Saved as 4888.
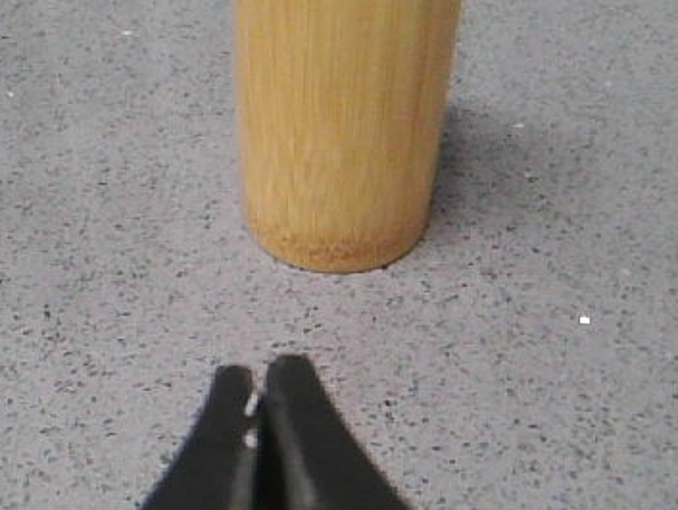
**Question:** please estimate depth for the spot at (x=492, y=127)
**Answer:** Somewhere near 43.5cm.

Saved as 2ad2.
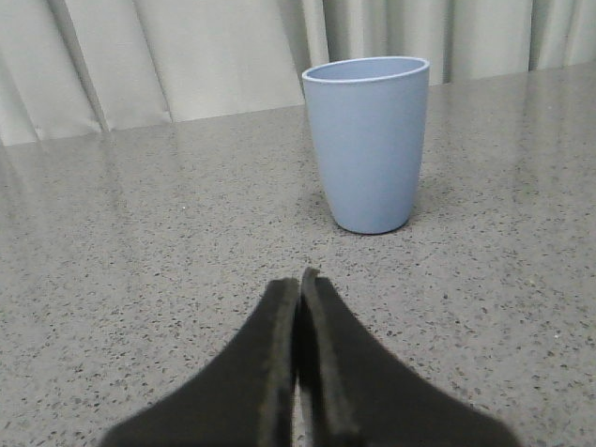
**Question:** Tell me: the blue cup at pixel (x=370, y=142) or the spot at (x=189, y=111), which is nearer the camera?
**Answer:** It's the blue cup at pixel (x=370, y=142).

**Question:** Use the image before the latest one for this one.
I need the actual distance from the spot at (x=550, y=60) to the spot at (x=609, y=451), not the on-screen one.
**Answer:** 22.3cm

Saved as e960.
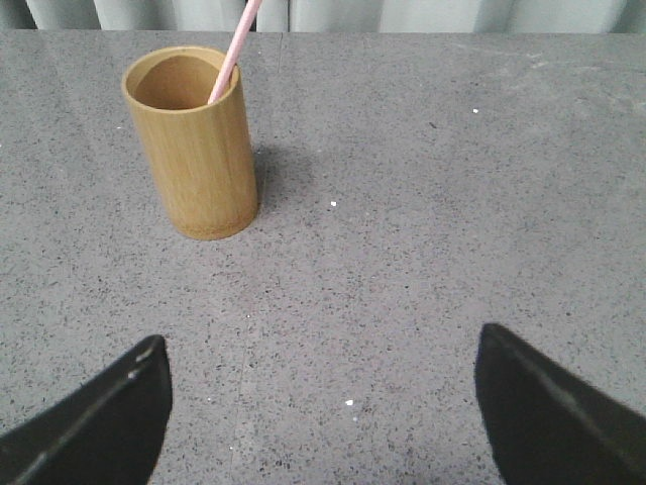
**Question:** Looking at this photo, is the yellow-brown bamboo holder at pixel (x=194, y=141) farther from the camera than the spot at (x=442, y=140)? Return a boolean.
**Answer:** False

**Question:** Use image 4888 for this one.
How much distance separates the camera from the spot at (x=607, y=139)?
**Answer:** The spot at (x=607, y=139) sits about 43.4cm away.

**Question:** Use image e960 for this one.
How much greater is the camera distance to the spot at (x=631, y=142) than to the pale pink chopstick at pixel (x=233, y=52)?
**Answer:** The gap is 15.9cm.

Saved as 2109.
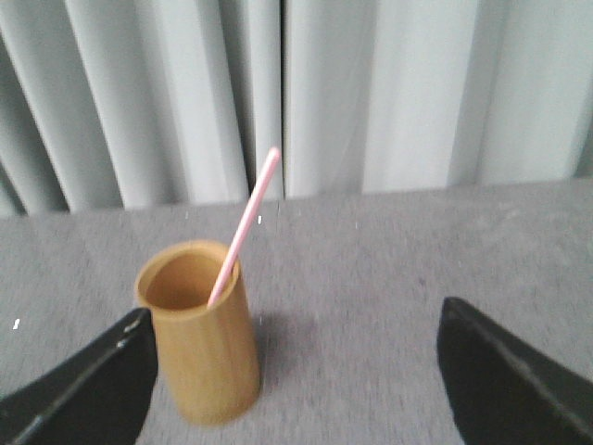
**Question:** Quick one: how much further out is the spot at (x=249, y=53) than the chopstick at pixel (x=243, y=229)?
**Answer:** Something like 22.2cm.

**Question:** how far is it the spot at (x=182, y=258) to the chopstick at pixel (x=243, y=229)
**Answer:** I get 6.3cm.

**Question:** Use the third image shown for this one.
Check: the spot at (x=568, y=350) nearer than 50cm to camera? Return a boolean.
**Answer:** True

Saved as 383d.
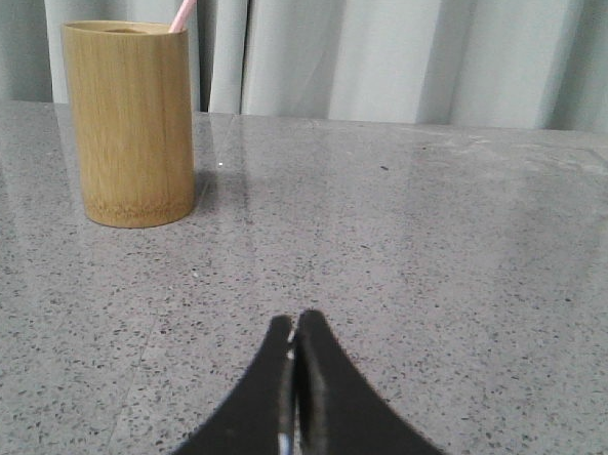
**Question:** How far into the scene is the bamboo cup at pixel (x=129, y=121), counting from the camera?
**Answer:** I'd estimate 30.9cm.

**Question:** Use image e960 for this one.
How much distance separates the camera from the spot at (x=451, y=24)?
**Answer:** Maybe 63.6cm.

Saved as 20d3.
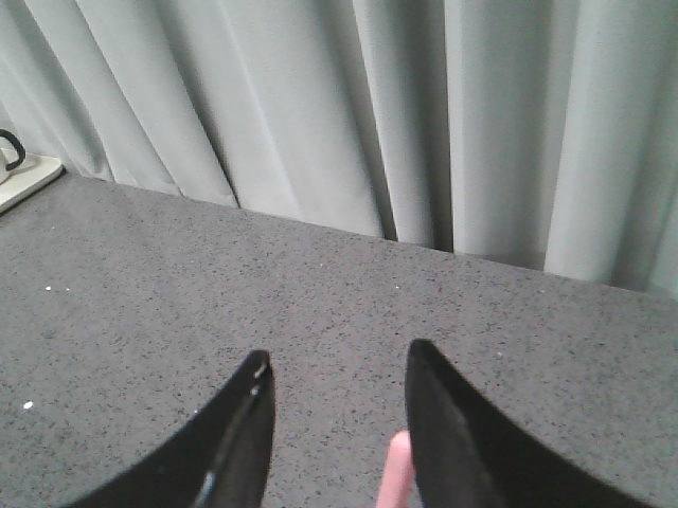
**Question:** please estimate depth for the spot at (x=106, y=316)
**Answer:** The depth is 51.5cm.

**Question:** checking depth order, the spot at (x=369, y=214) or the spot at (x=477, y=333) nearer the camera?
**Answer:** The spot at (x=477, y=333) is in front.

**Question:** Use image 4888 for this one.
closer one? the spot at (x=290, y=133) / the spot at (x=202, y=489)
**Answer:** The spot at (x=202, y=489).

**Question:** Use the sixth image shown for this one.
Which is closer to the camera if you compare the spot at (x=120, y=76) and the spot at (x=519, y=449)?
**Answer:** The nearer one is the spot at (x=519, y=449).

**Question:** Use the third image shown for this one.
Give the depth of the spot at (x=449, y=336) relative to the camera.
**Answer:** I'd estimate 35.3cm.

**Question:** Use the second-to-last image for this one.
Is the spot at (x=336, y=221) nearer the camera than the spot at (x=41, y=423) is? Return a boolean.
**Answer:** False

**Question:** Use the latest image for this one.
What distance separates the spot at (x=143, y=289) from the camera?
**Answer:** The spot at (x=143, y=289) sits about 53.6cm away.

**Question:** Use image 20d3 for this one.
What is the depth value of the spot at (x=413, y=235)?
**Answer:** Approximately 52.1cm.

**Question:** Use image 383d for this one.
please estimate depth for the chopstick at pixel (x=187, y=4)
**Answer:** It's about 33.2cm away.

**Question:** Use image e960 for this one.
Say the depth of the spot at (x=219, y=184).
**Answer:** I'd estimate 36.0cm.

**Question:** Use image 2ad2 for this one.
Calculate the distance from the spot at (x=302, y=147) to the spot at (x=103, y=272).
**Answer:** It comes to 25.8cm.

